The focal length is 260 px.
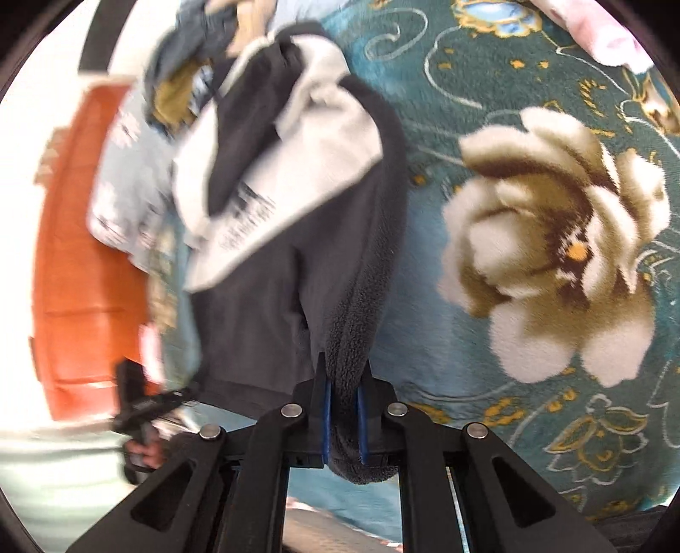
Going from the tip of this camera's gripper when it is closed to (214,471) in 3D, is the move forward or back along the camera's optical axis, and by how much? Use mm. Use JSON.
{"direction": "back", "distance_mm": 78}

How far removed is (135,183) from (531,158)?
0.862 m

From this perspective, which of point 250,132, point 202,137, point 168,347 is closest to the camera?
point 250,132

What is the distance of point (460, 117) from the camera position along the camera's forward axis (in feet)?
0.393

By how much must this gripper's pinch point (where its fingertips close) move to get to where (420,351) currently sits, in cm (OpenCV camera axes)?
(4.7, -0.1, 2.0)

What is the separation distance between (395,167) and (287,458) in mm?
140

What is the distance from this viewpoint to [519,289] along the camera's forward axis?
0.110 metres

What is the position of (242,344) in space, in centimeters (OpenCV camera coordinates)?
(-10.6, 5.6, 26.6)

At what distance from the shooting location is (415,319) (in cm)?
15.1

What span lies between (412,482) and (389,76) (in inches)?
9.32

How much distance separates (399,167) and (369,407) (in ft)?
0.388

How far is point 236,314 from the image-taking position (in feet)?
0.881

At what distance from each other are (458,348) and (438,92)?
0.164m

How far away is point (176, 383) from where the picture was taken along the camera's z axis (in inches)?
25.11

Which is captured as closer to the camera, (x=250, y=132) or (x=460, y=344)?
(x=460, y=344)

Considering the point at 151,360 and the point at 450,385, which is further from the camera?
the point at 151,360

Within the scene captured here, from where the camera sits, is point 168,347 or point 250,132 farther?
point 168,347

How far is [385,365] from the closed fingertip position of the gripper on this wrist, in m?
0.045

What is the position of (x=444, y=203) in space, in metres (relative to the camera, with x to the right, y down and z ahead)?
(0.060, -0.051, 0.136)

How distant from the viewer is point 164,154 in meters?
0.438

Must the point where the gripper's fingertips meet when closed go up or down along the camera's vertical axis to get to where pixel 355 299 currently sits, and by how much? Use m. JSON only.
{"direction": "up", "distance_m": 0.034}

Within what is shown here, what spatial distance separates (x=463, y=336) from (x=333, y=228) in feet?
0.359

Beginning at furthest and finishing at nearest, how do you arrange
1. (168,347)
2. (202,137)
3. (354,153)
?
1. (168,347)
2. (202,137)
3. (354,153)

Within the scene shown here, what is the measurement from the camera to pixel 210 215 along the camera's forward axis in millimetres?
313

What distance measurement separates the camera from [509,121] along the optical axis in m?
0.100

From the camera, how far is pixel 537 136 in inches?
3.56

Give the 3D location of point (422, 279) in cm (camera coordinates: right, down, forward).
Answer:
(4.8, -0.7, 14.8)
